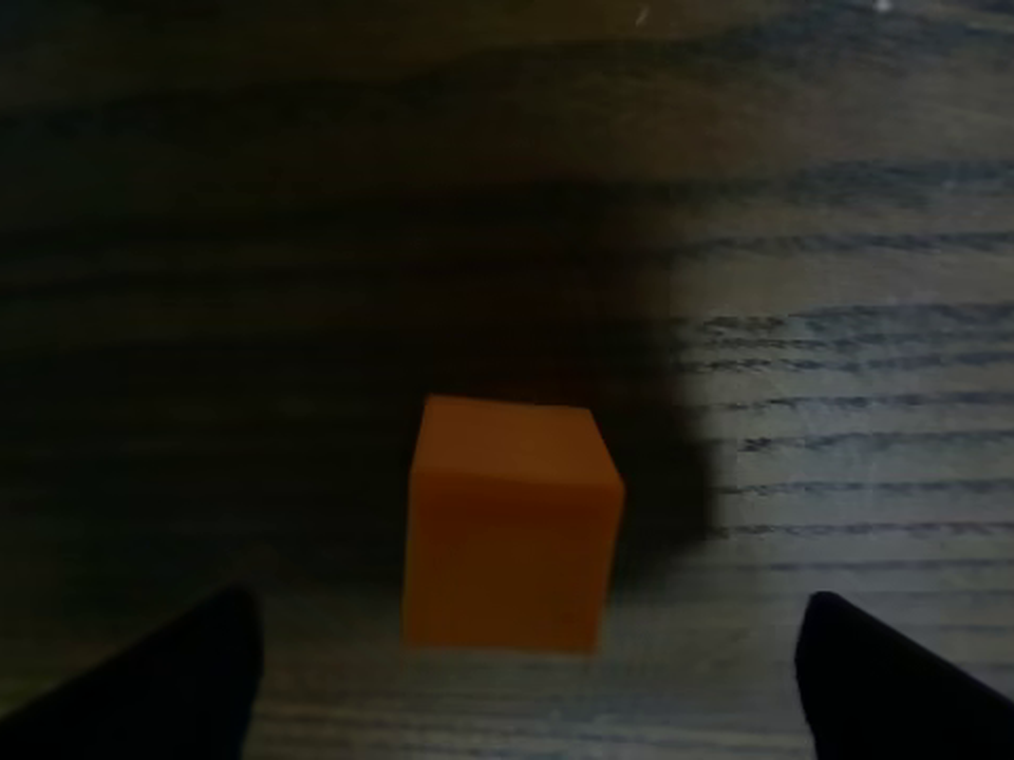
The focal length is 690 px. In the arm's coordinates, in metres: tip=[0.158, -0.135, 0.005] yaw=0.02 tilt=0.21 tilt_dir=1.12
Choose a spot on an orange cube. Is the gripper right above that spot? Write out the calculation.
Orange cube: pixel (518, 486)
Spot straight below the gripper: (522, 633)
Gap right in the picture ≈ -0.002 m
Gap up in the picture ≈ 0.027 m
Picture right, in the arm's axes = (cos(yaw), sin(yaw)) = (cos(0.02), sin(0.02)) = (1.000, 0.020)
Picture up, in the arm's axes = (-sin(yaw), cos(yaw)) = (-0.020, 1.000)
Move = gap right * picture right + gap up * picture up = -0.002 * (1.000, 0.020) + 0.027 * (-0.020, 1.000) = (-0.003, 0.027) m
Target = tip + move = (0.158, -0.135) + (-0.003, 0.027) = (0.155, -0.108) m
Length of the move = sqrt((-0.003)^2 + 0.027^2) = 0.027 m
Lined up (within 0.02 m)? 0.027 >= 0.02, so no
